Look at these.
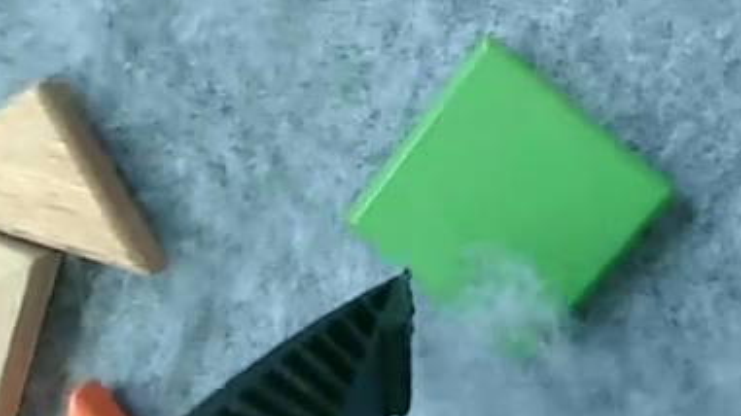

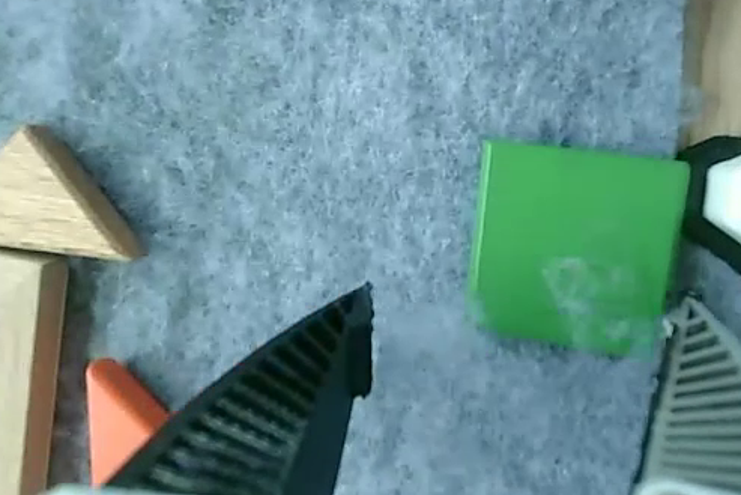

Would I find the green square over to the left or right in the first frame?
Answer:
right
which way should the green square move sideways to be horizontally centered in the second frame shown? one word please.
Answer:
left
